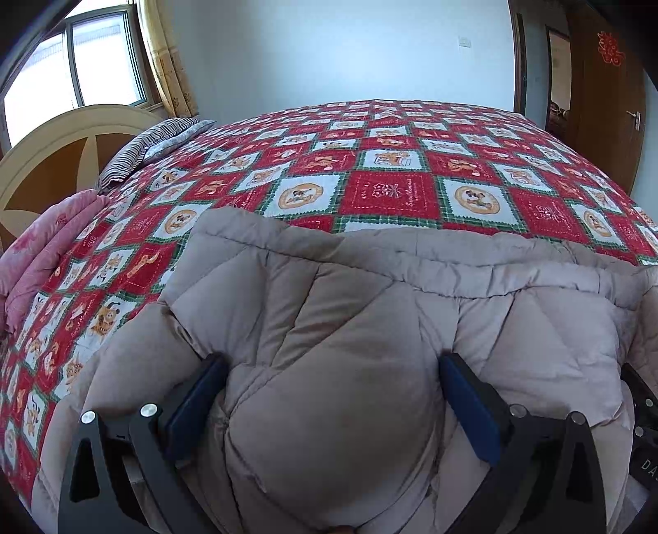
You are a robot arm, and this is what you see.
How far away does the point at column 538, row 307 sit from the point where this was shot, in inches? 3.6 in
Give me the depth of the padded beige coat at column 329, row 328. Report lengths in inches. 3.9 in
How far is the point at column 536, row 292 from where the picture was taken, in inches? 3.8 in
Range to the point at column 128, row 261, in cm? 27.2 cm
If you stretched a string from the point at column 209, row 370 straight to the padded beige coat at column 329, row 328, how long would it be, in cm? 5.1 cm
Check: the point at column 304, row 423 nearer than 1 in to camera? no
